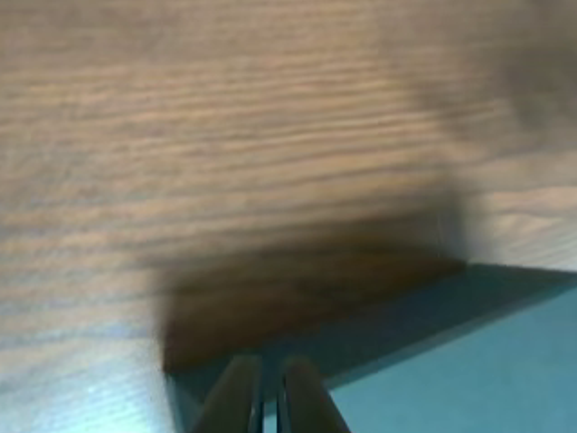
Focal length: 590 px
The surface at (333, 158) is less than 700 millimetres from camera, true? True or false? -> True.
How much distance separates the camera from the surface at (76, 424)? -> Approximately 269 millimetres.
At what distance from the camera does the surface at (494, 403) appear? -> Approximately 270 millimetres.
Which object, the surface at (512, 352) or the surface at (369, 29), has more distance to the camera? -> The surface at (369, 29).
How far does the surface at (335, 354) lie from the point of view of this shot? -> Approximately 269 millimetres.
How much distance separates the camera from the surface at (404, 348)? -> Approximately 254 millimetres.
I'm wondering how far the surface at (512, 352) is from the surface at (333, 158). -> Approximately 132 millimetres.
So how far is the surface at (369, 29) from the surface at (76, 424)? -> Approximately 258 millimetres.
